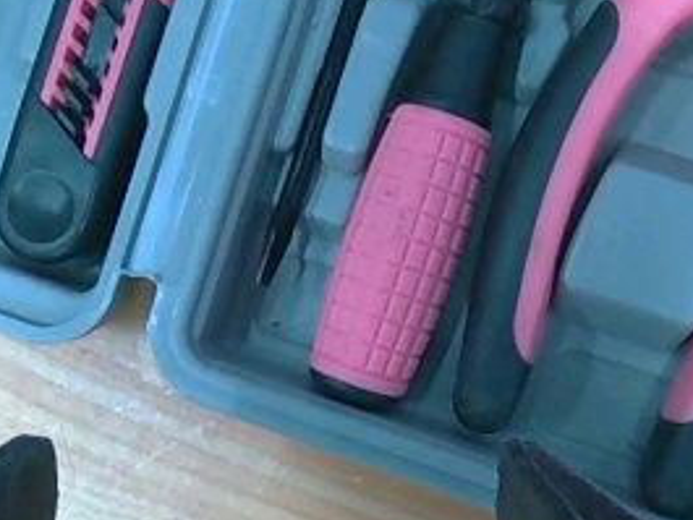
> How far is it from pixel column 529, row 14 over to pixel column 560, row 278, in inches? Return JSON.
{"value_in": 2.0}
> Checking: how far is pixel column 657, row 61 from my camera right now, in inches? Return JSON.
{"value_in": 7.9}
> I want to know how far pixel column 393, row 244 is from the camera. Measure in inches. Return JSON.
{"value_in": 7.4}
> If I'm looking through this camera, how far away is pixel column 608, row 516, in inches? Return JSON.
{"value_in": 4.4}
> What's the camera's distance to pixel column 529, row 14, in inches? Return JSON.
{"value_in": 7.9}
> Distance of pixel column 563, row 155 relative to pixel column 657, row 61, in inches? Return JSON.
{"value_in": 1.3}
